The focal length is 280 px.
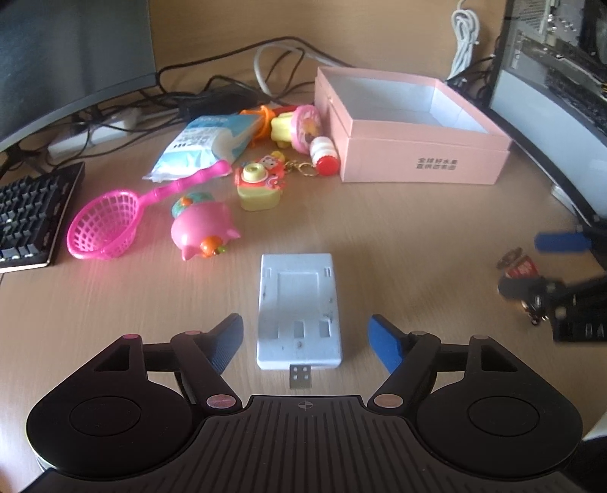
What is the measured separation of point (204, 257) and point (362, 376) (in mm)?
144

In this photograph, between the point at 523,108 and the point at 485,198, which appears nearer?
the point at 485,198

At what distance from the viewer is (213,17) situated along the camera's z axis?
11.95 inches

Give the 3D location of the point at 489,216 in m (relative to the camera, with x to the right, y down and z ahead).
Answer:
(0.194, -0.035, 0.251)

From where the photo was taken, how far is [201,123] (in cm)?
26.7

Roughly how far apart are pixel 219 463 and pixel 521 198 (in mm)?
390

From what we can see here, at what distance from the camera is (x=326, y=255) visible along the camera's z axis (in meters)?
0.190

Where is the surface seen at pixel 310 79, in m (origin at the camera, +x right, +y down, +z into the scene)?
(0.009, -0.286, 0.415)

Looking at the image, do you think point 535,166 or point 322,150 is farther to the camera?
point 535,166

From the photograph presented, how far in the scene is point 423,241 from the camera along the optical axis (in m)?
0.226

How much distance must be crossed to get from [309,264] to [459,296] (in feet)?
0.389

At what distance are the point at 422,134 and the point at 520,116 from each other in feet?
0.925

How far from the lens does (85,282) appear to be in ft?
0.627

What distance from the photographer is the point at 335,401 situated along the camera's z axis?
2.41 inches

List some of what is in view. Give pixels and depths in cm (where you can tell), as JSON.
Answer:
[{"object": "wooden counter", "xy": [379, 235], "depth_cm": 23.0}, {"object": "computer case", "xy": [549, 72]}, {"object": "box", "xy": [417, 159], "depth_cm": 25.2}, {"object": "card holder", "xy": [298, 307], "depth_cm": 16.6}]

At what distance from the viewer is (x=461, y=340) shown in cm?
17.0

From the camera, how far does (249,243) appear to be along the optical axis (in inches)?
8.71

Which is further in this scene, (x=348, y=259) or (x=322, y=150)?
(x=322, y=150)
